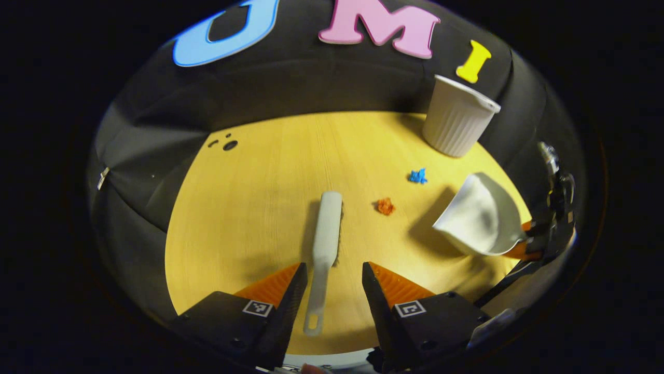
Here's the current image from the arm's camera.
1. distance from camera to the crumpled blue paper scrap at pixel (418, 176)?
34.3 centimetres.
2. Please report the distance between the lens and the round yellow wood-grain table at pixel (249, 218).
29.4 centimetres.
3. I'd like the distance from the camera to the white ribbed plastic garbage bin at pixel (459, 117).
27.9 centimetres.
